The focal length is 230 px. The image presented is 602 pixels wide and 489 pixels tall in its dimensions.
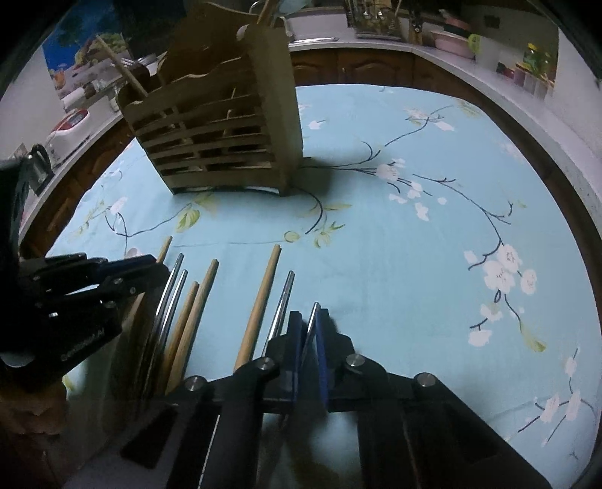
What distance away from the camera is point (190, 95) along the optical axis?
0.12 m

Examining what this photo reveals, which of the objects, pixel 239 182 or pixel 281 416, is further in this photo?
pixel 239 182

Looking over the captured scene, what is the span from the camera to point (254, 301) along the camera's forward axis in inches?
5.44

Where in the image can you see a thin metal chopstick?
[314,310]

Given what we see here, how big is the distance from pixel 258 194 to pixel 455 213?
0.17 metres

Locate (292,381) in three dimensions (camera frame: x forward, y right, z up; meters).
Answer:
(0.071, -0.005, -0.042)

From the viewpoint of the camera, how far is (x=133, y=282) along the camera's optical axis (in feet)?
0.41

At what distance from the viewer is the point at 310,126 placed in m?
0.25

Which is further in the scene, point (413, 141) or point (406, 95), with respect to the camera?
point (406, 95)

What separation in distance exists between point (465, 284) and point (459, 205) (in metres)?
0.07

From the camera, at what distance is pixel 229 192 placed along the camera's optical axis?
7.86 inches

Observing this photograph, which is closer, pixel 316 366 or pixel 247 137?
pixel 316 366

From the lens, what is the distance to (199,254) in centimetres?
16.5

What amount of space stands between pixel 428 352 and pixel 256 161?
0.18 m

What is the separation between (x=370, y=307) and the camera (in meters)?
0.13

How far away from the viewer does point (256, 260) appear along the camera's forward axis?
0.15m

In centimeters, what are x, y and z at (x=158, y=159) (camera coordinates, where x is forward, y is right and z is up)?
(18.1, -14.6, 9.8)

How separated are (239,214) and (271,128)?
74 millimetres

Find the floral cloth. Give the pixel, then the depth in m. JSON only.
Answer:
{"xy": [376, 263], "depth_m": 0.140}
